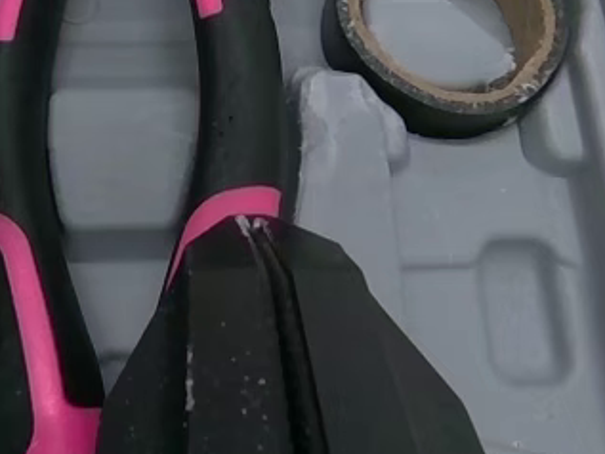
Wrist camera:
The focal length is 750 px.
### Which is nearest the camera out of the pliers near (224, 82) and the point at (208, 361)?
the point at (208, 361)

